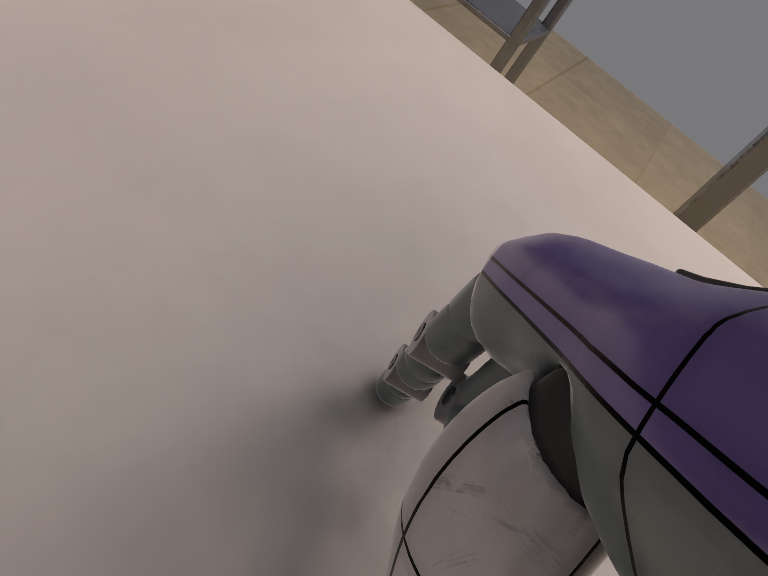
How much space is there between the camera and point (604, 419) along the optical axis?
0.073m

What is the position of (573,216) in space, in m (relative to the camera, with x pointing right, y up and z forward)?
(0.119, 0.045, 0.386)

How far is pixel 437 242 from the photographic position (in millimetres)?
297

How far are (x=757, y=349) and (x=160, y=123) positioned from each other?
9.70 inches

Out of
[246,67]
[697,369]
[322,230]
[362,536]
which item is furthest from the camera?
[246,67]

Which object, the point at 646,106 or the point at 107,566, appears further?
the point at 646,106

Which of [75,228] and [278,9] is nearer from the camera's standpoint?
[75,228]

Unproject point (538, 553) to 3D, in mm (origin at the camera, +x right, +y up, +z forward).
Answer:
(21, -36, 84)

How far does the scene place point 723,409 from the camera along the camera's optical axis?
0.203 ft

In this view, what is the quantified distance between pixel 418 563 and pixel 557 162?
37.8cm

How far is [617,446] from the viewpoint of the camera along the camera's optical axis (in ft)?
0.228

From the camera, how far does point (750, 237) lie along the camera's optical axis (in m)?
2.862

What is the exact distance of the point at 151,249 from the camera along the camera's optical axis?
8.38 inches

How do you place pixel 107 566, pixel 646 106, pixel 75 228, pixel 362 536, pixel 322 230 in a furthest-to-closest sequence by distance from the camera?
pixel 646 106 > pixel 322 230 > pixel 75 228 > pixel 362 536 > pixel 107 566

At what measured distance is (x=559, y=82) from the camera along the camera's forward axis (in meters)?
3.001

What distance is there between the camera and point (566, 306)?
0.315ft

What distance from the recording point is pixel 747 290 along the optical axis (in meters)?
0.079

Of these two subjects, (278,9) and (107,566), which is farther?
(278,9)

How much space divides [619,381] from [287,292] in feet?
0.554

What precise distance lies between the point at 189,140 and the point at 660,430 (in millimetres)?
236

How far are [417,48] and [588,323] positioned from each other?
1.298 ft

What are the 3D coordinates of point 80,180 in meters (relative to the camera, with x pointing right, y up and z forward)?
(-0.107, 0.038, 0.218)

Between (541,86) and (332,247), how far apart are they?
9.306 ft
